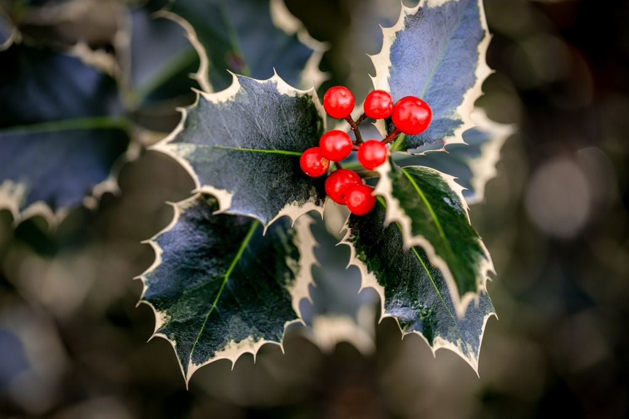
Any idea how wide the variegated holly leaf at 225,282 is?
About 4.2 cm
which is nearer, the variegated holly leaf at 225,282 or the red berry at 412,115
The red berry
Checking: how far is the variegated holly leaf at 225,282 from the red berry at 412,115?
About 6.5 cm
